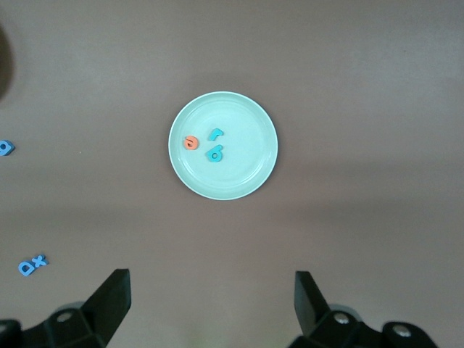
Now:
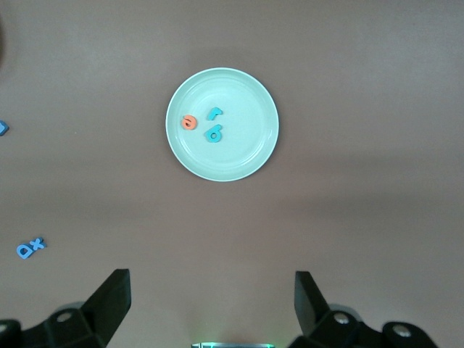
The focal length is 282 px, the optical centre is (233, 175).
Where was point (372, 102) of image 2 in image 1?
[367, 123]
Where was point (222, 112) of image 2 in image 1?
[223, 133]
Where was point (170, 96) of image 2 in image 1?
[173, 117]
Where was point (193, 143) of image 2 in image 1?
[194, 162]
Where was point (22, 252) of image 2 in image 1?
[24, 269]
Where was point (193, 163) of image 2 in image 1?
[194, 182]
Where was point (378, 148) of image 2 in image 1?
[374, 168]
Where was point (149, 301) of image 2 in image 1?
[150, 318]
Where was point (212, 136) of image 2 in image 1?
[213, 156]
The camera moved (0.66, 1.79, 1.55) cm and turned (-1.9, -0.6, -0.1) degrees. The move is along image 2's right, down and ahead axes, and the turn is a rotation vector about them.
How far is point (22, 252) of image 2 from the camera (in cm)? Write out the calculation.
Same point in image 1: (24, 269)
Lens distortion: small
Corrected for the turn = (24, 269) rotated by (1.9, 0.6, 0.1) degrees = (31, 258)
Disparity in x = 31 - 22 = 9 px, too small to triangulate
Depth ~ 59.5 cm
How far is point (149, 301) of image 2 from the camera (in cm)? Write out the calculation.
Same point in image 1: (150, 318)
Lens distortion: small
Corrected for the turn = (150, 318) rotated by (1.9, 0.6, 0.1) degrees = (154, 306)
Disparity in x = 154 - 149 = 5 px, too small to triangulate
Depth ~ 62.6 cm
